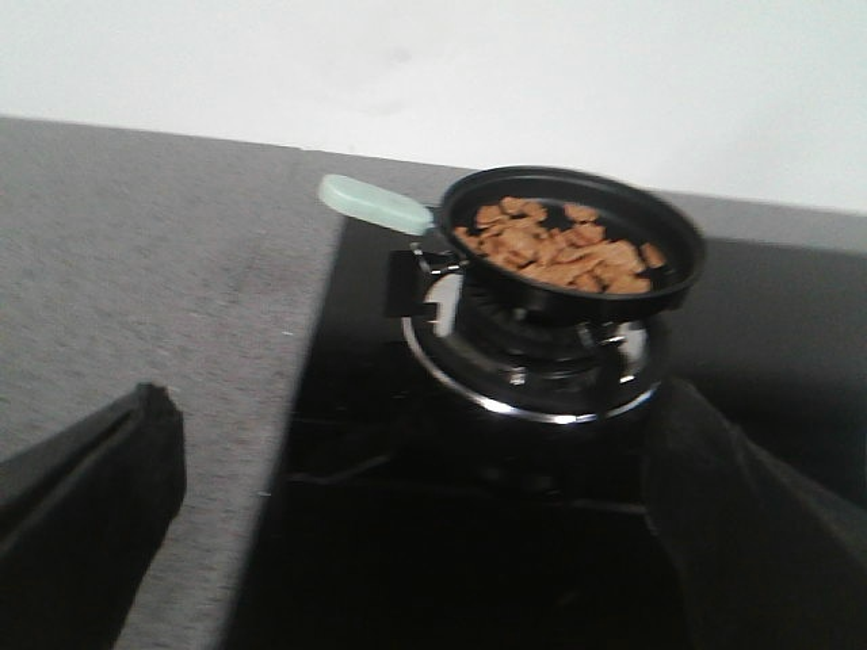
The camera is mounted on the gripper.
Tell me the distance from the viewpoint to the grey counter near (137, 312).
Options: 432mm | 217mm
Answer: 432mm
Tell me the distance from the viewpoint to the pale-green handle.
Options: 1238mm | 348mm | 656mm | 2336mm
Answer: 348mm
Tell me the distance from the viewpoint to the black frying pan.
Options: 195mm | 421mm
Answer: 421mm
how far the pale-green handle near (375, 203) from the grey counter
Options: 191mm | 332mm | 999mm | 576mm
Answer: 191mm
